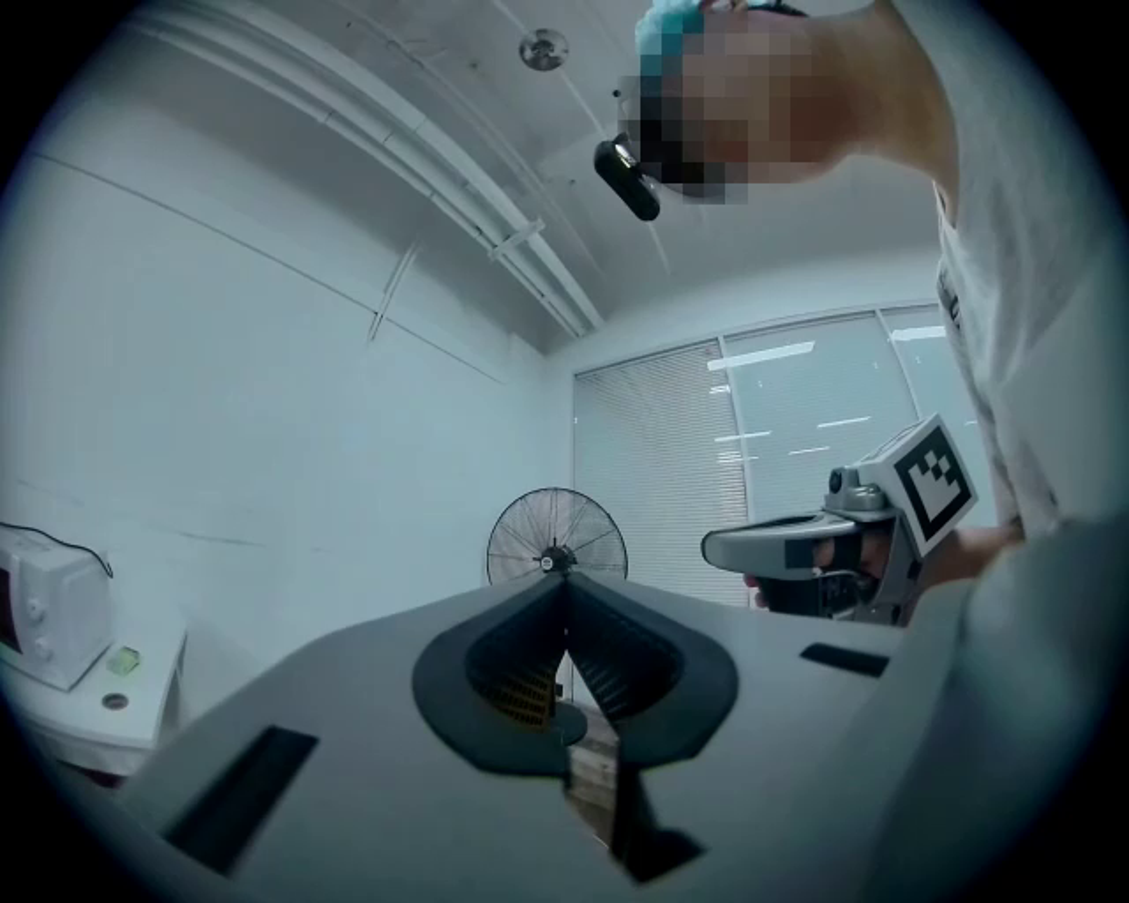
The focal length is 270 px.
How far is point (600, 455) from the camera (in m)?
1.883
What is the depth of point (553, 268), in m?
1.562
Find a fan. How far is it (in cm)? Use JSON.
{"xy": [554, 531], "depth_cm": 145.6}
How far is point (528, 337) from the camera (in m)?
2.251
